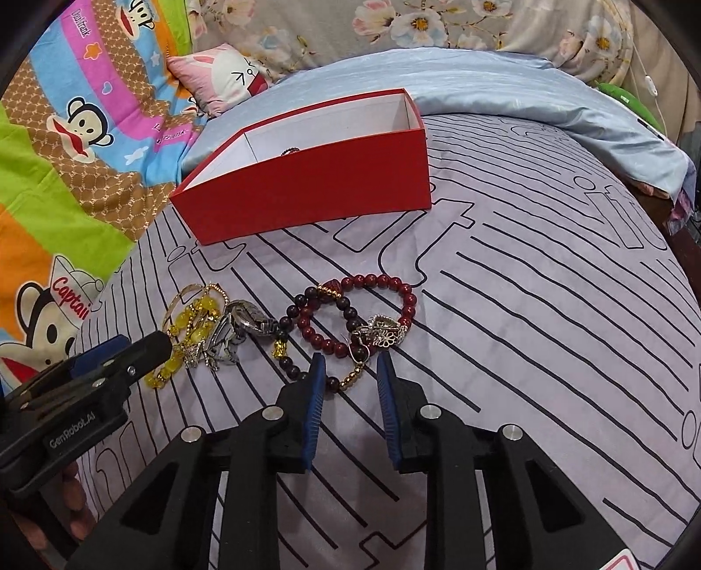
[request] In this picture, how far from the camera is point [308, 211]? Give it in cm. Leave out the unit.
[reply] 21.1
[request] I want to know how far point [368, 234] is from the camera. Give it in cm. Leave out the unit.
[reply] 19.7
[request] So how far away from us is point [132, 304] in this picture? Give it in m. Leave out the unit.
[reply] 0.229
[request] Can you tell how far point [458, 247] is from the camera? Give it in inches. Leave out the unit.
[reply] 6.7
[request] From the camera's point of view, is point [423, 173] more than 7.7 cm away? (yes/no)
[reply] yes
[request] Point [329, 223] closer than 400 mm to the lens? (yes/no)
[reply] yes
